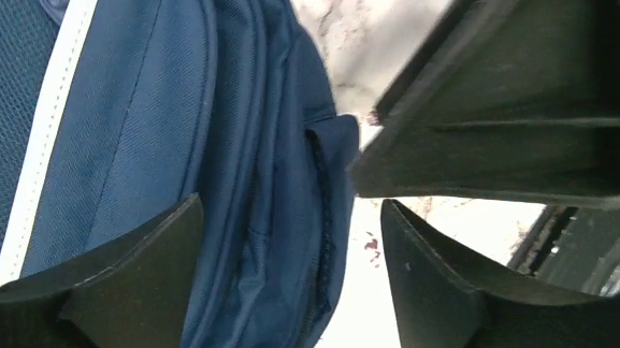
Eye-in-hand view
the bag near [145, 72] horizontal side vs hand: left
forward reach from fingertips to the bag: 1.9 in
